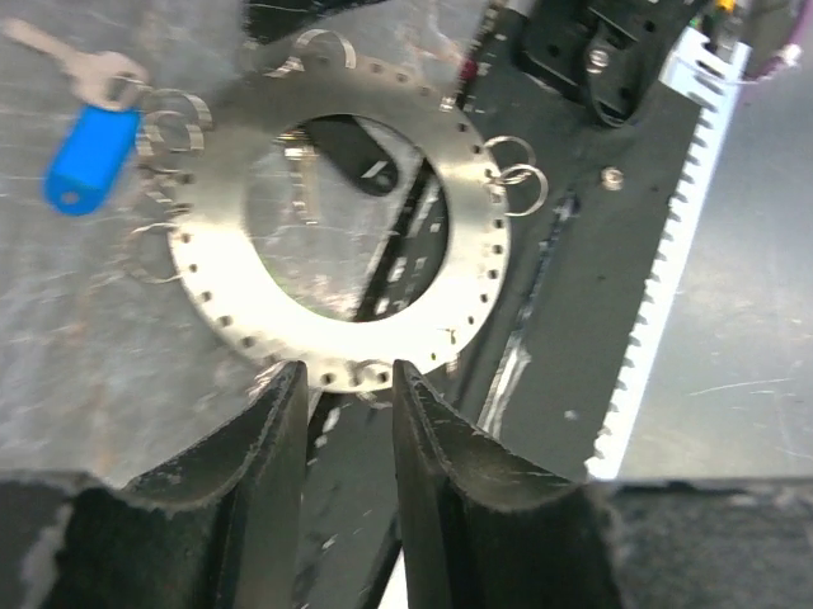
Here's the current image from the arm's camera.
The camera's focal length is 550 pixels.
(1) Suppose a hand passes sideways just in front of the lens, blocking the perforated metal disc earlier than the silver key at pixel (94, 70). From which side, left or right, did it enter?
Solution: Right
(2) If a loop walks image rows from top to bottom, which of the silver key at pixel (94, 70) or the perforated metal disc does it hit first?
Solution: The silver key
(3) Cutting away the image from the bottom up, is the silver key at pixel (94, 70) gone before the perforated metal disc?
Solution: No
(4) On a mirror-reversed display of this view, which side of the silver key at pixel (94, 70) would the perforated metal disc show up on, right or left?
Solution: Left
